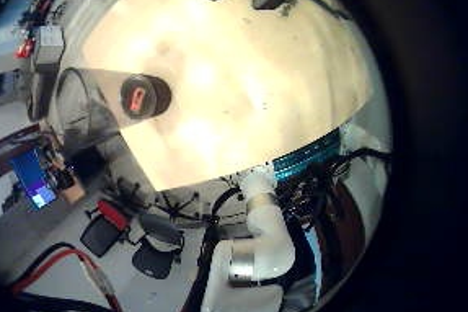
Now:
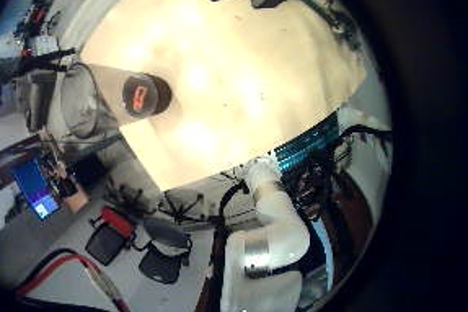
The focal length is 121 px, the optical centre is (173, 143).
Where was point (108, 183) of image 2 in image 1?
[106, 175]
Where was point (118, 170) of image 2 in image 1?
[116, 163]
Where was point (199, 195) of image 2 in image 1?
[195, 193]
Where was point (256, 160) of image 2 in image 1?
[253, 170]
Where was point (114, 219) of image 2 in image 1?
[110, 212]
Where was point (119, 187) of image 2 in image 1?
[117, 179]
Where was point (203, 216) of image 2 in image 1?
[197, 214]
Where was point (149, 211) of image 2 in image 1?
[144, 206]
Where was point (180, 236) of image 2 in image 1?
[173, 232]
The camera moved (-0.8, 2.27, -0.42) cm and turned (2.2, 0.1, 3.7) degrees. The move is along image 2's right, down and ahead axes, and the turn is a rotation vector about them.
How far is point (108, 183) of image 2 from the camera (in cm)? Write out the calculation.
Match in image 1: (106, 175)
Lens distortion: too large to triangulate
Depth ~ 195.8 cm
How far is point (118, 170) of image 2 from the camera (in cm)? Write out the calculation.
Match in image 1: (116, 163)
Lens distortion: small
With the camera's turn undone = (116, 163) rotated by (-2.2, -0.1, -3.7) degrees = (117, 172)
Parallax in y = 172 - 170 = 2 px, too small to triangulate
Depth ~ 173.3 cm
